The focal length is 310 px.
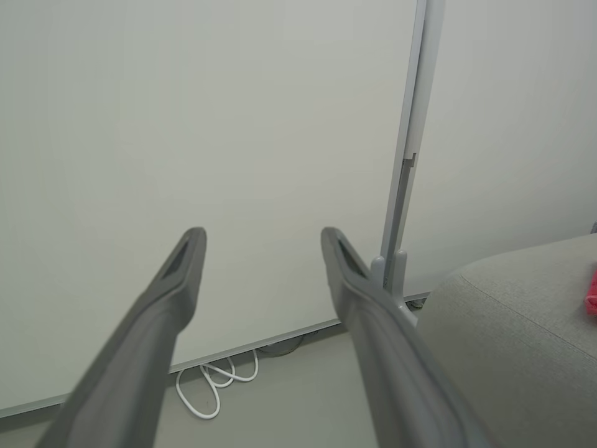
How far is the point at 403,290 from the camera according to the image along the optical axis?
920mm

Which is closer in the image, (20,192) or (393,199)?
(20,192)

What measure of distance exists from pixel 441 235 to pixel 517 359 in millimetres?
498

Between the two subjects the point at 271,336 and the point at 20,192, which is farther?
the point at 271,336

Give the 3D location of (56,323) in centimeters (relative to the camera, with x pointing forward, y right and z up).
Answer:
(50.1, -42.9, -17.8)

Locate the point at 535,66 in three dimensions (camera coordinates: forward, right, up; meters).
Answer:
(0.819, 0.628, 0.418)

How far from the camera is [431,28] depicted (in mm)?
641

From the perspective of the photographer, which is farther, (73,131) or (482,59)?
(482,59)

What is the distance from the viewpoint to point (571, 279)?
0.497 meters

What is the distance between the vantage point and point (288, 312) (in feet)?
2.415

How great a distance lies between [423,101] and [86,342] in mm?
859

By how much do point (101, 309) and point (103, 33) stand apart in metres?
0.458

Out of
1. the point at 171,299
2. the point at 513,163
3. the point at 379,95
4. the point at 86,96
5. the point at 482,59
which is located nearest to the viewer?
the point at 171,299

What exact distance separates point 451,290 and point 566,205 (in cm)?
93.8

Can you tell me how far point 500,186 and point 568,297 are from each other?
56.6 cm

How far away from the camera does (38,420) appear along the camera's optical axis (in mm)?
572

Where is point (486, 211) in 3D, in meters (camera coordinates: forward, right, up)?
(0.955, 0.562, 0.039)

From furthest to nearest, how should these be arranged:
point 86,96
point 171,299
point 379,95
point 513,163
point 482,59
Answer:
point 513,163
point 482,59
point 379,95
point 86,96
point 171,299

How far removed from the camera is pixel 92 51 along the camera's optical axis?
395mm

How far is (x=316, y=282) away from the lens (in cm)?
74.3

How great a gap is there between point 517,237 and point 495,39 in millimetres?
658

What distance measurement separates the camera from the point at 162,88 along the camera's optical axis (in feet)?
1.486

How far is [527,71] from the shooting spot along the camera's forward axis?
2.668ft
